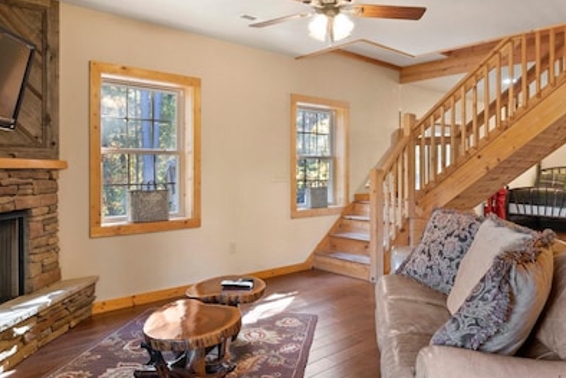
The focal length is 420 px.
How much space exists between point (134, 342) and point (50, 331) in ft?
1.96

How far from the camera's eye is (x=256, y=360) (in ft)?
8.90

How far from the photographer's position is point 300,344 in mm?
2943

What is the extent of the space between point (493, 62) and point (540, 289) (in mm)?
3610

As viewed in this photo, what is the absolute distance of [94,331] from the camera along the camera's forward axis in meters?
3.24

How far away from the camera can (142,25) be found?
3.77m

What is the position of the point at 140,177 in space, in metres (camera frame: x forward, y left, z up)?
(4.00, 1.34, 0.12)

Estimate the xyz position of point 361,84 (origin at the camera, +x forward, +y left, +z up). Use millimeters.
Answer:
(5611, -1067, 1432)

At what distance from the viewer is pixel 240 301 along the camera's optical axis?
8.69 ft

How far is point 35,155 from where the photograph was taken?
3322mm

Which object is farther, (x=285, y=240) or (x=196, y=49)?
(x=285, y=240)

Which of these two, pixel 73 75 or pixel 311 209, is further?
pixel 311 209

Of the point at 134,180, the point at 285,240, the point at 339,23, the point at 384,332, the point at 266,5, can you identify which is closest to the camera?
the point at 384,332

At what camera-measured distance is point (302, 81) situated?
197 inches

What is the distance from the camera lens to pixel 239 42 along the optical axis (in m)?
4.36

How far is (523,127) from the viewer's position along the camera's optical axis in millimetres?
3968

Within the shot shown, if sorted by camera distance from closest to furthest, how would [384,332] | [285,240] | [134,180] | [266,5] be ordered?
1. [384,332]
2. [266,5]
3. [134,180]
4. [285,240]

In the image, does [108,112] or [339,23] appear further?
[108,112]

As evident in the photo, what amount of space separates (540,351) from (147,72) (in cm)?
355

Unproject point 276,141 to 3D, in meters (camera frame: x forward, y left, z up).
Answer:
(4.80, 0.07, 0.55)

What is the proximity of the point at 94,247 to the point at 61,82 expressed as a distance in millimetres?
1391

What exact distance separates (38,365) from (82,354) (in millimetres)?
249

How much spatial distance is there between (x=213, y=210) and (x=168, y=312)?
2.03 m
